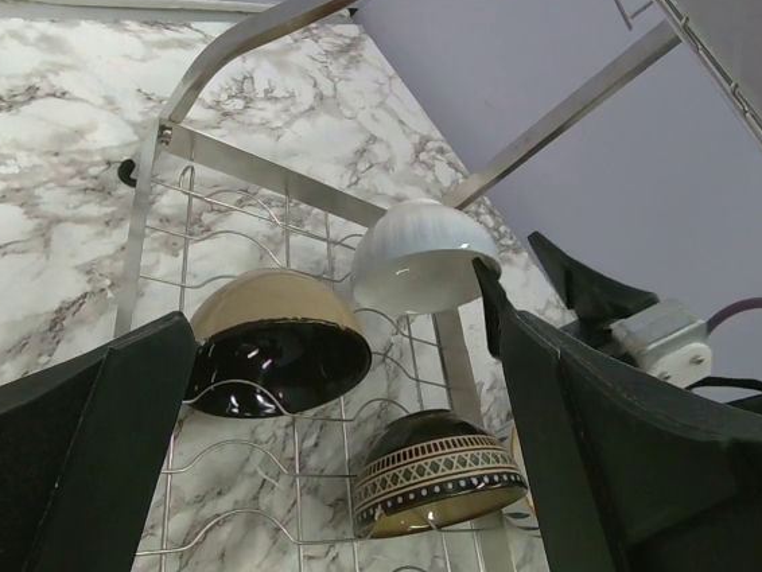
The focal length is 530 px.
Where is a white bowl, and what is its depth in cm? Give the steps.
Position in the image: (412, 268)
Edges: (354, 256), (497, 256)
Apparent size = 497 - 354 = 143 px
True size ~ 10.9 cm
Depth = focal length * true size / apparent size = 530 * 10.9 / 143 = 40.4 cm
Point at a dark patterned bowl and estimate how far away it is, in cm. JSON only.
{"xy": [436, 471], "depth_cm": 29.4}
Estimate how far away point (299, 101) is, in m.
0.612
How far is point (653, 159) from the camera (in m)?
0.719
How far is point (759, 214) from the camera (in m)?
0.676
